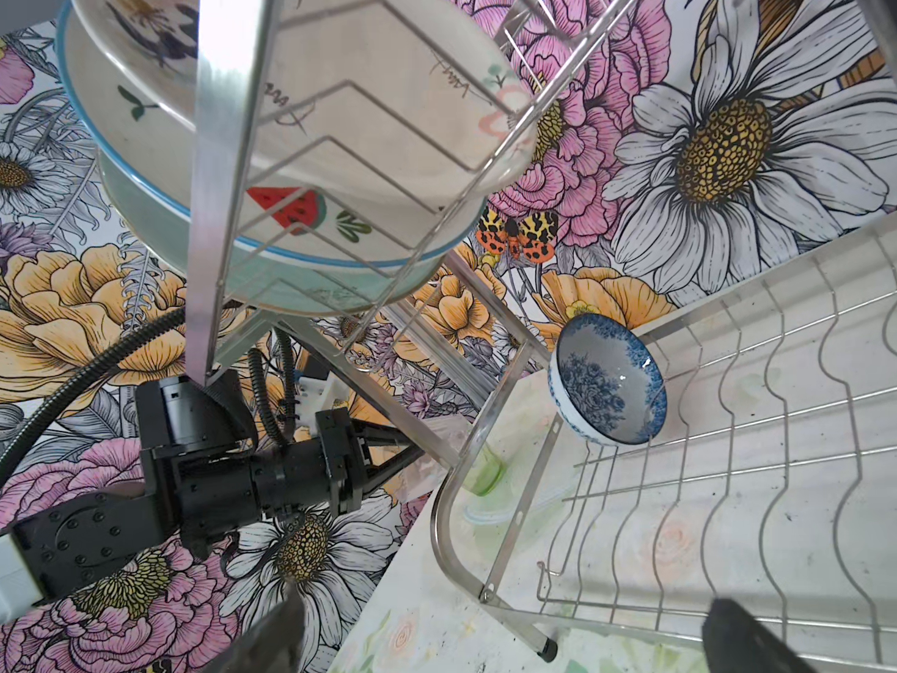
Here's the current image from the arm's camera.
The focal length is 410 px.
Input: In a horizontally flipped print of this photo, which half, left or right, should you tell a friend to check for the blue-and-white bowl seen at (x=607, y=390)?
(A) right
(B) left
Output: B
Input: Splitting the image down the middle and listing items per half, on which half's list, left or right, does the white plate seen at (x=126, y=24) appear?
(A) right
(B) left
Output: B
